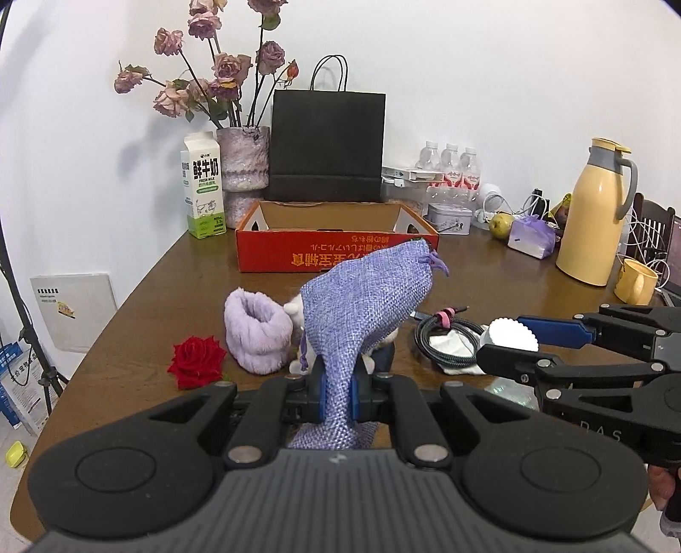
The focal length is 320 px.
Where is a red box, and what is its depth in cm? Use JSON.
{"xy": [277, 237], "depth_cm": 47.4}
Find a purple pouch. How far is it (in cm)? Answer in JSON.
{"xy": [533, 237], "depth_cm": 64.2}
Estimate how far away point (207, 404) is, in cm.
7.8
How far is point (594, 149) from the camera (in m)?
0.463
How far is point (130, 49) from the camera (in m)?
0.544
